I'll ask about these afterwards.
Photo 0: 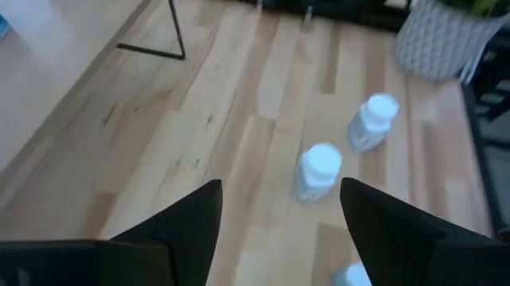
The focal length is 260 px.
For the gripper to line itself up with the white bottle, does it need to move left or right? right
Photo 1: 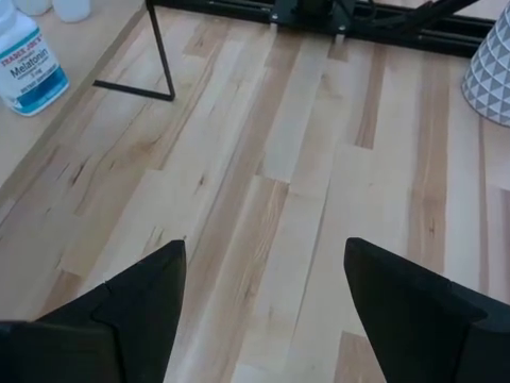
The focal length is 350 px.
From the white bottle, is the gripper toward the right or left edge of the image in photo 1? right
